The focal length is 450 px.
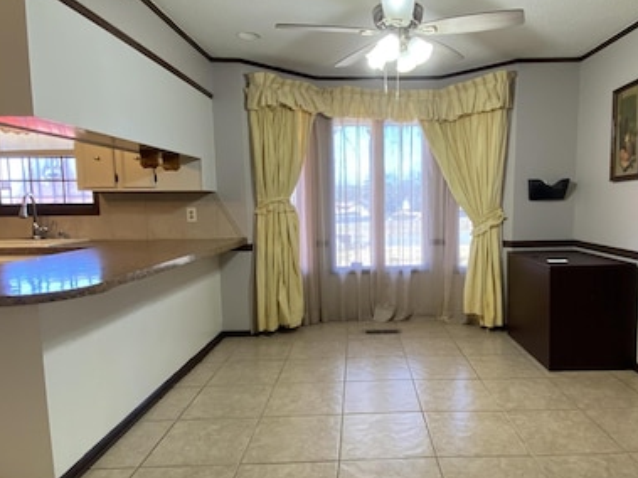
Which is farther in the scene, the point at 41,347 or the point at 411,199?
the point at 411,199

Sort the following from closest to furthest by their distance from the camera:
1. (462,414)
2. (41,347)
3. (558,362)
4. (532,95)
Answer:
(41,347) → (462,414) → (558,362) → (532,95)

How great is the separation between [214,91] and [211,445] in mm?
2872

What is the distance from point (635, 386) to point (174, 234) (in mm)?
3731

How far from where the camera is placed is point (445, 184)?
4.22m

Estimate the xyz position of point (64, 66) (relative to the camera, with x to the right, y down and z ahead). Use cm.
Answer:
(-108, -75, 212)

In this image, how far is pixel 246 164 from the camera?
4053mm

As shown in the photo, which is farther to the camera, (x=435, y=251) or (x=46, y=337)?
(x=435, y=251)

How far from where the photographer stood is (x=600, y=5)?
2.65 metres

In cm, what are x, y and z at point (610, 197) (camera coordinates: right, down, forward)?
(228, -32, 322)

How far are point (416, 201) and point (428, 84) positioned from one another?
110cm

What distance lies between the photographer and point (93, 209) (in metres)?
4.16

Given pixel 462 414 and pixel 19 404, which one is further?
pixel 462 414

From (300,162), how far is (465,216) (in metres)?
1.65

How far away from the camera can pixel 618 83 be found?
3104 millimetres

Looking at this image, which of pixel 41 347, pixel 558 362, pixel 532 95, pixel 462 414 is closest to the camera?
pixel 41 347

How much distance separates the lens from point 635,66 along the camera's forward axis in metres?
2.92

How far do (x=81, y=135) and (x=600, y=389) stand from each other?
3397 mm

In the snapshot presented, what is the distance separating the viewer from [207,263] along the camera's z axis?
3.87 metres

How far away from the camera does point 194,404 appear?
282 centimetres

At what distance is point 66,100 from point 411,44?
70.0 inches

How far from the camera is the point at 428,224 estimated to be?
4.26 metres

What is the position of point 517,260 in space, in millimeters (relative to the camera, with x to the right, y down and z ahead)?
(1708, 180, 3610)
